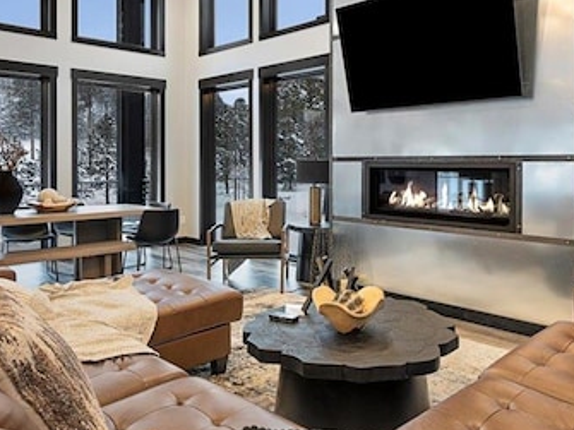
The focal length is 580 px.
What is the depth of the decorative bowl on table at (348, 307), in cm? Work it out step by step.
Edge pixels: (312, 298), (385, 298)
True size ≈ 31.6 cm
Size in the image = 385 - 312 = 73 px
Distance from the camera = focal length * true size / size in the image = 580 * 31.6 / 73 = 251.1 cm
